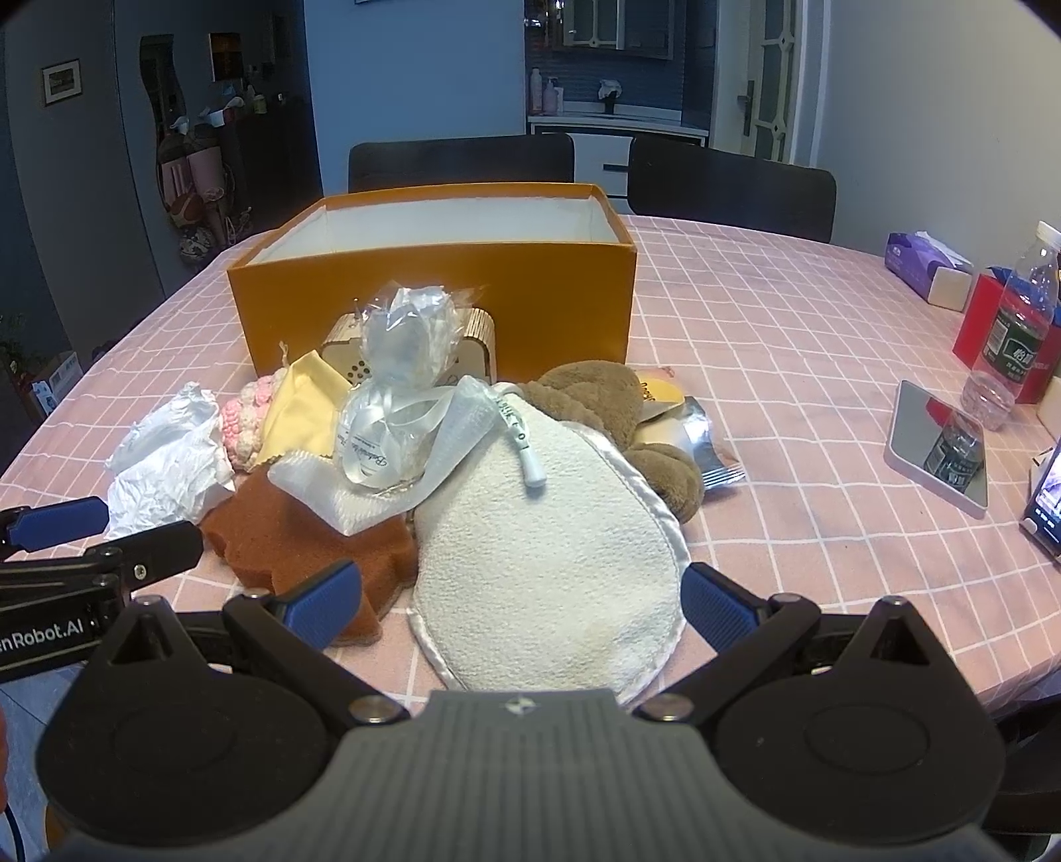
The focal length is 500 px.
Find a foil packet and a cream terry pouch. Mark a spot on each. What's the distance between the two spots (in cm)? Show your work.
Foil packet: pixel (706, 444), depth ≈ 27.4 cm
Cream terry pouch: pixel (550, 563), depth ≈ 20.2 cm
Gap in the image plane ≈ 10.6 cm
Depth gap = 27.4 − 20.2 = 7.2 cm
Straight-line distance = √(gap in the image plane² + depth gap²) = √(10.6² + 7.2²) = 12.8 cm
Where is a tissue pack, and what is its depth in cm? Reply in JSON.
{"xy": [922, 265], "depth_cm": 54.7}
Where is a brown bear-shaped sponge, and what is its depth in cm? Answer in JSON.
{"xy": [292, 537], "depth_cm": 22.5}
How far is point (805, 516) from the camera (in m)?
0.27
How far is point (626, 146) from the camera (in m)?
1.73
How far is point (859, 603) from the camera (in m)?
0.22
